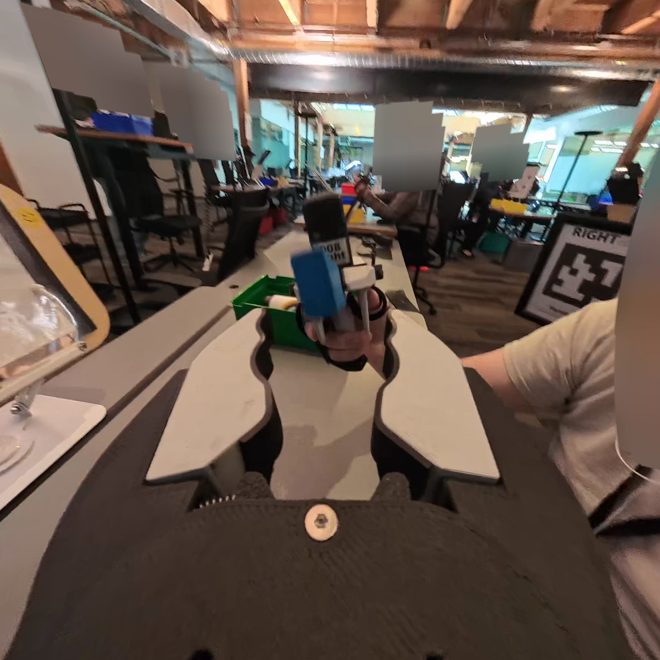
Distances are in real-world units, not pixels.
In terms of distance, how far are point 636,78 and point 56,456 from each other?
7.630 metres

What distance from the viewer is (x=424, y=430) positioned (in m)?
0.071

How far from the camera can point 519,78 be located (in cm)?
478.3

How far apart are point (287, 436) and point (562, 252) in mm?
855

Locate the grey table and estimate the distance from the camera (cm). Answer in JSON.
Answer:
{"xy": [150, 357], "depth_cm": 59.6}

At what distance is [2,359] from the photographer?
1.041 feet

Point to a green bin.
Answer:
[259,303]

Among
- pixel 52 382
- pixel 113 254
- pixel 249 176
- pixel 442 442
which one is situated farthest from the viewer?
pixel 249 176

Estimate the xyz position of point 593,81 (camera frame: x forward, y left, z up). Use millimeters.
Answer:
(4596, -4373, 4117)

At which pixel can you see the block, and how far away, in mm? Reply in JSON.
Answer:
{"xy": [318, 284], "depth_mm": 125}

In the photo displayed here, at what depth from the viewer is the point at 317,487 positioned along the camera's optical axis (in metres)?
0.378

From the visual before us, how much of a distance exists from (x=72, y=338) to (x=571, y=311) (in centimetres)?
109.9

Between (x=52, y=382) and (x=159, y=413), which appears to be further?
(x=52, y=382)

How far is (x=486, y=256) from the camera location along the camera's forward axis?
453.9 centimetres

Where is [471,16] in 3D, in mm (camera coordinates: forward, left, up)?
(4413, -2254, 4994)

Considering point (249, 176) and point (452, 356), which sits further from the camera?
point (249, 176)

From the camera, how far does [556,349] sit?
0.384m

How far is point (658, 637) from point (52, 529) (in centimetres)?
63.8

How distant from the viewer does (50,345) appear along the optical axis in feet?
1.183

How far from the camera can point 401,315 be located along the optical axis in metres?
0.122
